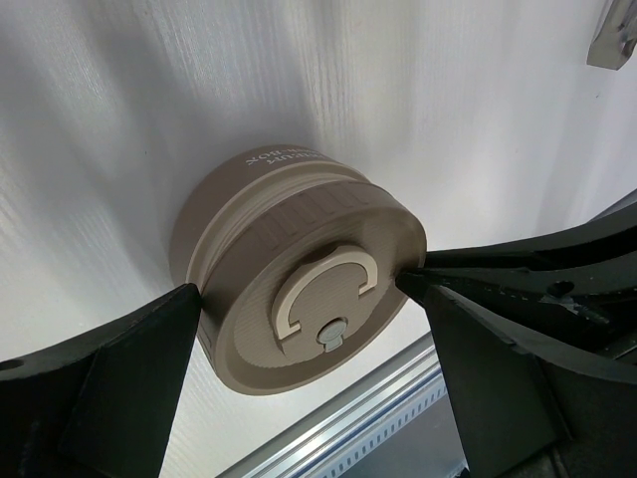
Q1. i need the depth for pixel [419, 335]
(in centimetres) No need to be exact.
A1. 39 centimeters.

Q2. Is pixel [5, 301] at less than 10 centimeters from the camera?
A2. Nope.

Q3. What is the distance between pixel [5, 301] and pixel [568, 305], measured point to point? (in centimetres) No need to be exact.
A3. 23 centimeters.

Q4. Find the real distance, not the image one, between pixel [265, 366] and pixel [419, 335]. (in centimetres) No need to be exact.
A4. 25 centimeters.

Q5. Along the viewing direction, how far away is pixel [568, 305]? (in centimetres) No need to be exact.
A5. 14 centimeters.

Q6. what depth is pixel [265, 366] at
(in centimetres) No need to be exact.
A6. 18 centimeters.

Q7. What distance separates pixel [296, 281] from pixel [304, 445]? (in centimetres) No need to be exact.
A7. 28 centimeters.

